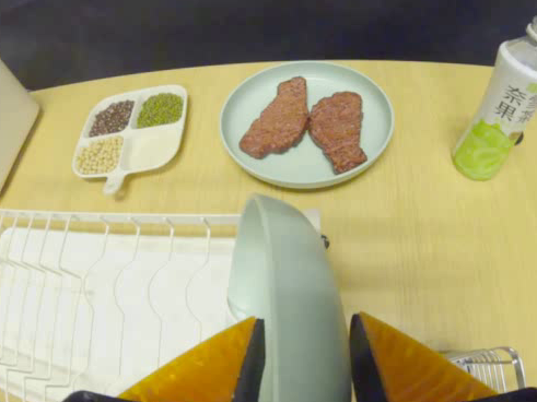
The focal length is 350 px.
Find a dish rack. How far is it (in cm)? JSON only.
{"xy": [86, 290], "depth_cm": 30.2}
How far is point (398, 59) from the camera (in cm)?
61.6
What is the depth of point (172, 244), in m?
0.327
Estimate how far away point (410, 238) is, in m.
0.340
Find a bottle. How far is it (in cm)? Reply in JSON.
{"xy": [524, 79], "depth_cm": 23.9}
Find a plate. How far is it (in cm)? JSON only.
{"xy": [295, 169], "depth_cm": 39.4}
